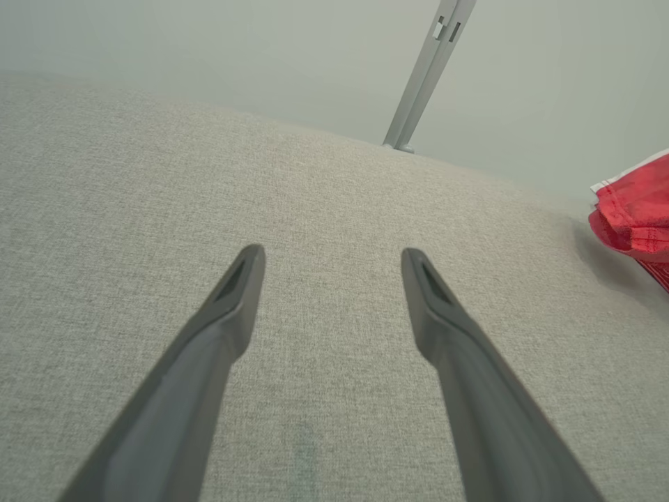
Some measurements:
Question: Pixel 665,44 or pixel 642,332, farther from camera?
A: pixel 642,332
B: pixel 665,44
Answer: B

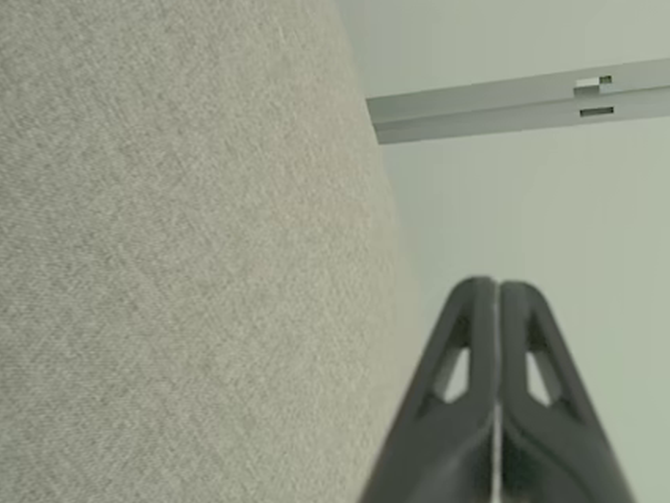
Question: Pixel 40,305 or pixel 317,144, farther from camera?
A: pixel 40,305
B: pixel 317,144
Answer: B

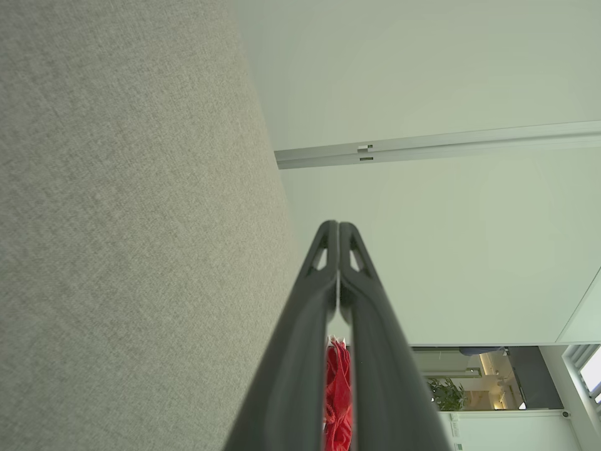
Question: Pixel 89,280 or pixel 140,294, farther from camera?
A: pixel 89,280
B: pixel 140,294
Answer: B

